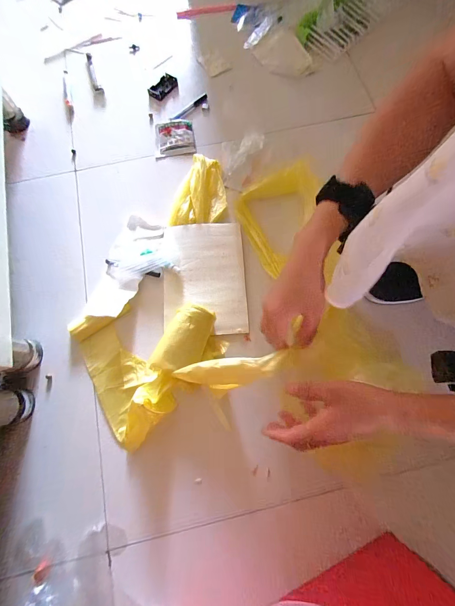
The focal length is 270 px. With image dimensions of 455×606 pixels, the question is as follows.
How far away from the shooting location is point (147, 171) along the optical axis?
52.4 cm

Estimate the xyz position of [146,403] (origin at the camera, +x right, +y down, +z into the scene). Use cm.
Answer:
(-10.1, 12.5, 33.4)

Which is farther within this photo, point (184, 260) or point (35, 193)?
point (35, 193)

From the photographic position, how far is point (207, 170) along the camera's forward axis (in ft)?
1.540

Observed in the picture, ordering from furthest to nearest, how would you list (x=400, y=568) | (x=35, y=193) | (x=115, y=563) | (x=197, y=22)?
1. (x=197, y=22)
2. (x=35, y=193)
3. (x=115, y=563)
4. (x=400, y=568)

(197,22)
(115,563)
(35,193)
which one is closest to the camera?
(115,563)

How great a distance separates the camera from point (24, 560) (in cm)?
33.2

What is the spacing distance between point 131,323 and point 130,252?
0.385 feet

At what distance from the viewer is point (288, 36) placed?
0.545 metres

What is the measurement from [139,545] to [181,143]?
2.050 ft

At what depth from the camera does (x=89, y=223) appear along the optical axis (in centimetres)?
56.3

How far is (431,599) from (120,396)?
40.2 centimetres

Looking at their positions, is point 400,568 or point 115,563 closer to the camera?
point 400,568

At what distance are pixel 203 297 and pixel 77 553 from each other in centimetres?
36.1

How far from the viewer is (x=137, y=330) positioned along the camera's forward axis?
0.411 meters

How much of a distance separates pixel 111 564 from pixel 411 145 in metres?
0.588

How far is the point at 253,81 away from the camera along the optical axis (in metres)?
0.551

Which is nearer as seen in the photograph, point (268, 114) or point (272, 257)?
point (272, 257)

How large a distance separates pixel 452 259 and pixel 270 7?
68.2cm

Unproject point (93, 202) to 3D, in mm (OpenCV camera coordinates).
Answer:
(-270, -204, 545)

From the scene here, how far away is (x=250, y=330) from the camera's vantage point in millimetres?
410

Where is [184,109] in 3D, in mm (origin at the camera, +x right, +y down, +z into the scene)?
(-85, -385, 534)

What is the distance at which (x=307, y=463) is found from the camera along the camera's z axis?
0.365 metres
